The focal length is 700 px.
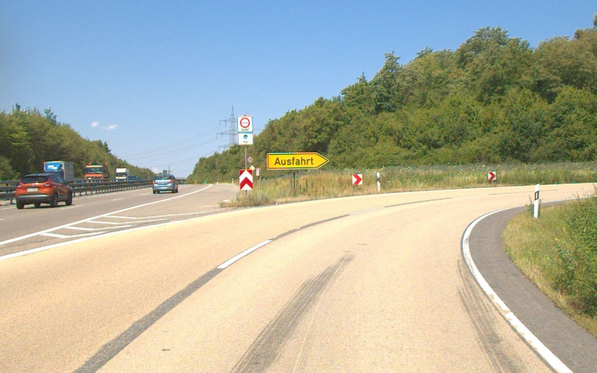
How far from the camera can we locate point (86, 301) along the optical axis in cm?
805

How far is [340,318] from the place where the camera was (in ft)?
23.5

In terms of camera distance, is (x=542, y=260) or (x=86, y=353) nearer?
(x=86, y=353)

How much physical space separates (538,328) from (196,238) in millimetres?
9050

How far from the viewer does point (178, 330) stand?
21.6 ft

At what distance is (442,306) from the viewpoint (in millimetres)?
7875

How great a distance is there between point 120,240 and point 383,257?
18.1ft

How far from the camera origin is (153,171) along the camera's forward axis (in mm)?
55093

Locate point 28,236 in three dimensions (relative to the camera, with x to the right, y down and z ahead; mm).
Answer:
(-5749, 1027, 15461)

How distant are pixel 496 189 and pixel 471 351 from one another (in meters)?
33.2

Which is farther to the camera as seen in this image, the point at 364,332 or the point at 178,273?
the point at 178,273

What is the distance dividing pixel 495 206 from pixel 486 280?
16.1 metres

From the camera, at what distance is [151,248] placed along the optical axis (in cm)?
1305

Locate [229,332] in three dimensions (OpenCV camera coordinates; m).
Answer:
(-0.62, 1.27, 6.50)

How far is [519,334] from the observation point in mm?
6635

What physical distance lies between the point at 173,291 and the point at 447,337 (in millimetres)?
3637

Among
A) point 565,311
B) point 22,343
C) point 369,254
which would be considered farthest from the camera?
point 369,254

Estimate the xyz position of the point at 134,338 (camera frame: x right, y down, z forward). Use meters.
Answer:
(-1.42, 1.26, 6.25)

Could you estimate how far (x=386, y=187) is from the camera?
36.3 m

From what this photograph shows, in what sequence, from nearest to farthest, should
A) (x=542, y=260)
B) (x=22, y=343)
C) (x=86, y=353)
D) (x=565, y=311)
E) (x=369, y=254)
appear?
(x=86, y=353) < (x=22, y=343) < (x=565, y=311) < (x=542, y=260) < (x=369, y=254)

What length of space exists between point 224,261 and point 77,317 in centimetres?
404

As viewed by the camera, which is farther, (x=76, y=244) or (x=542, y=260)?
(x=76, y=244)

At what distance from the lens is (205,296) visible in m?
8.19
